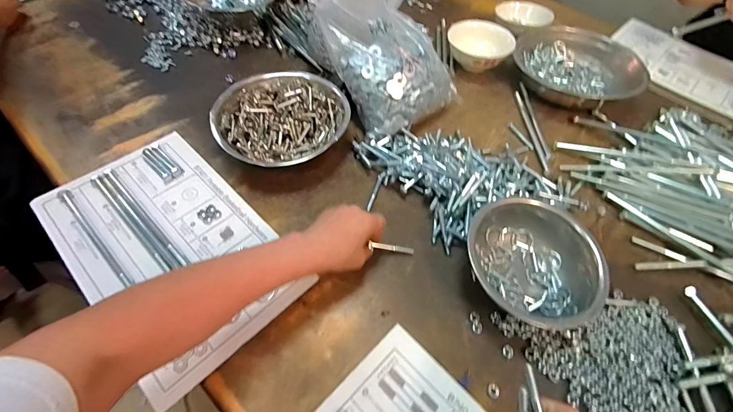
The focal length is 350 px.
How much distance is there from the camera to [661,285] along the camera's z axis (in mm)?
514

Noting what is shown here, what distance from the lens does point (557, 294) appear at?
0.466 m

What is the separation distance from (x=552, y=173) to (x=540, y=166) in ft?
0.075

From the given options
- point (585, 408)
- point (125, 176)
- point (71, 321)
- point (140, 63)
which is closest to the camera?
point (71, 321)

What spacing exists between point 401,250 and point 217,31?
677 millimetres

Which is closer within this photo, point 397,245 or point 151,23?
point 397,245

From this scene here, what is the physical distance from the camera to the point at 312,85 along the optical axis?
0.635 m

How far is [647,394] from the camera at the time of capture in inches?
16.43

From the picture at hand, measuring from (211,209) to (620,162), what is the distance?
68.8 cm

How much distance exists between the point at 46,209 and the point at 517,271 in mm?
683

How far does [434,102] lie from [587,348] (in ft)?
1.484

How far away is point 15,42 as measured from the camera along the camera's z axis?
2.566ft

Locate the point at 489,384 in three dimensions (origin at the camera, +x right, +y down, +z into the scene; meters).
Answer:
(0.147, 0.212, 0.417)

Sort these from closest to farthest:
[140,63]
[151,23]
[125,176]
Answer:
[125,176], [140,63], [151,23]

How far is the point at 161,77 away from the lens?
2.378 feet

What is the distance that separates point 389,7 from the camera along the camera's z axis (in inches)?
24.92

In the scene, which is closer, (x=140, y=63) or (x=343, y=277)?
(x=343, y=277)

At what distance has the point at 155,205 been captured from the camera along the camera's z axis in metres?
0.524

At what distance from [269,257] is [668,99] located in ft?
2.997

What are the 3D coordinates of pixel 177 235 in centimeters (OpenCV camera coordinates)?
(-26.7, 4.1, 49.5)

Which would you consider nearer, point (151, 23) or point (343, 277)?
point (343, 277)

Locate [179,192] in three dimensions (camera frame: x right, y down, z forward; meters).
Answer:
(-0.291, -0.021, 0.544)

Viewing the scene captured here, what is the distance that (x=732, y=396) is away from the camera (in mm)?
415
